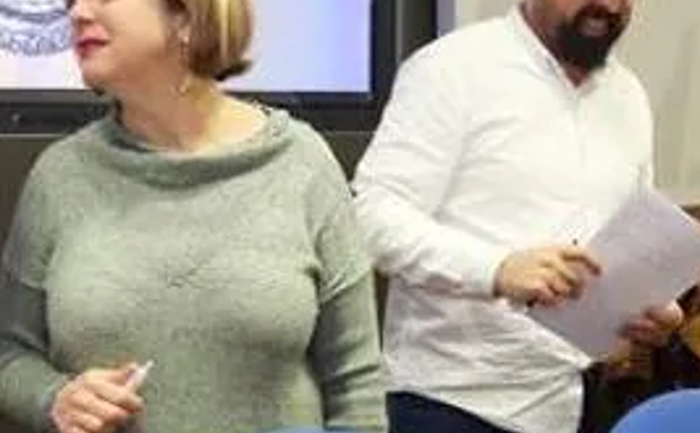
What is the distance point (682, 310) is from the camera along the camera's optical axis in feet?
10.0

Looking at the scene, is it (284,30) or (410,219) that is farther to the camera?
(284,30)

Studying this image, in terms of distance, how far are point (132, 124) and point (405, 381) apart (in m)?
0.92

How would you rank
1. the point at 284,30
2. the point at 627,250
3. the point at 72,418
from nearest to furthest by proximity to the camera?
the point at 72,418
the point at 627,250
the point at 284,30

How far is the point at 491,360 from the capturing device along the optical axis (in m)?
2.96

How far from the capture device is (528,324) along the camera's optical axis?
2.97 m

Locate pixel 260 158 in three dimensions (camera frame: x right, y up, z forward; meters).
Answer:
(-0.10, 0.07, 2.20)

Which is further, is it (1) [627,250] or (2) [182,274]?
(1) [627,250]

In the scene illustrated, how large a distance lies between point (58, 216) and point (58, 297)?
10 centimetres

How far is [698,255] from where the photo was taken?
2.64m

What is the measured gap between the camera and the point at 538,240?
117 inches

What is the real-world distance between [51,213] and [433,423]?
100cm

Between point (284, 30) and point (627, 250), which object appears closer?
point (627, 250)

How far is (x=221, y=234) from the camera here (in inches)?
83.8

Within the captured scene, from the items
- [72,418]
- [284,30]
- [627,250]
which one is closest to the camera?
[72,418]

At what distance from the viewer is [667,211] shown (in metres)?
2.55

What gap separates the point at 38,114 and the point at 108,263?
1036mm

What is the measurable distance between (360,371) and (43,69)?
1089mm

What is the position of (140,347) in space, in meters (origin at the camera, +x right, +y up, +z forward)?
(-0.23, -0.14, 2.09)

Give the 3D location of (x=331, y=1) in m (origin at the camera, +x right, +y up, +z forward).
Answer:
(-0.03, 0.39, 3.46)

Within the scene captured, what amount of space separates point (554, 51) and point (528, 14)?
80 millimetres

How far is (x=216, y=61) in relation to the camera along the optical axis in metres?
2.19

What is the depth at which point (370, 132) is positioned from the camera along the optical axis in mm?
3472
